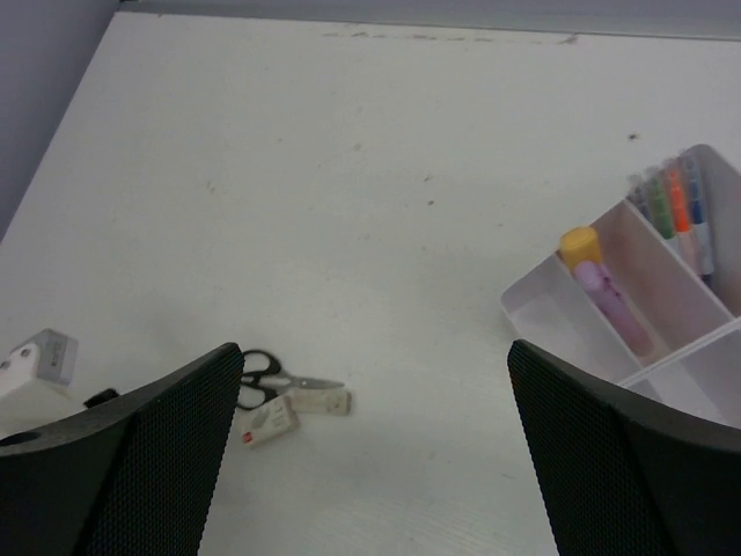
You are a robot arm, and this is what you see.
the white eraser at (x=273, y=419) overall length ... 5 cm
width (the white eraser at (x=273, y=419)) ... 3 cm
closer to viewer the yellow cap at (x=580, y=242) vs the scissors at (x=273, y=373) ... the yellow cap
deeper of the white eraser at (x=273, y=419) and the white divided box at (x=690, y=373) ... the white eraser
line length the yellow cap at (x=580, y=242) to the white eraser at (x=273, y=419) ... 30 cm
